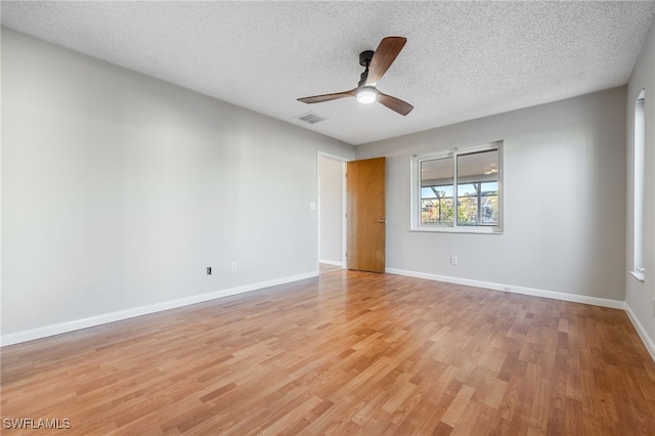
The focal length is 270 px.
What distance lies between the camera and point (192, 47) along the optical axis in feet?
7.93

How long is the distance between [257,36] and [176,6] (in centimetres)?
58

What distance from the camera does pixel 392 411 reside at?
4.76 ft

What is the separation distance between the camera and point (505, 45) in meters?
2.34

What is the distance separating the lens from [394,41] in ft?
5.90

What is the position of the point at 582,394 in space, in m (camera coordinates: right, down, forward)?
(1.47, 1.02, 1.59)

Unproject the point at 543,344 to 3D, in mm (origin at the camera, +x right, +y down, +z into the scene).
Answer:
(1751, 1023, 2225)

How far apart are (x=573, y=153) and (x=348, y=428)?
13.1 ft

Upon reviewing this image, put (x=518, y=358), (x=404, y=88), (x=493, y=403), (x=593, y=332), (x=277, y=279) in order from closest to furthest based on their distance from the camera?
(x=493, y=403) < (x=518, y=358) < (x=593, y=332) < (x=404, y=88) < (x=277, y=279)

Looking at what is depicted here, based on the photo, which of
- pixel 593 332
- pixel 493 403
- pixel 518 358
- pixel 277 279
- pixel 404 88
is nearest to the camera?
pixel 493 403

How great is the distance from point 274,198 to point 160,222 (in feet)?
5.26

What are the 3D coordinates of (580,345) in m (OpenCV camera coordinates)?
(2.03, 1.02, 2.20)

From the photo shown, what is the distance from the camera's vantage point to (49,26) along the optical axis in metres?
2.16

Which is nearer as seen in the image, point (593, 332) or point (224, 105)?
point (593, 332)

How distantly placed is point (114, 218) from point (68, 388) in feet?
5.08

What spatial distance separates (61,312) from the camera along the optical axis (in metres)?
2.41

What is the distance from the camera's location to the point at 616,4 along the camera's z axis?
1882 mm

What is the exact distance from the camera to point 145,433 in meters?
1.30

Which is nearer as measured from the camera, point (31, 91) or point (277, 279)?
point (31, 91)

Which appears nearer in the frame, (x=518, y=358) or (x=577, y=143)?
(x=518, y=358)

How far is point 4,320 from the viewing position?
216 centimetres

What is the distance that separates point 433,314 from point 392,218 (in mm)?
2408

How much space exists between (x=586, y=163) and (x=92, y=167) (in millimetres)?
5366
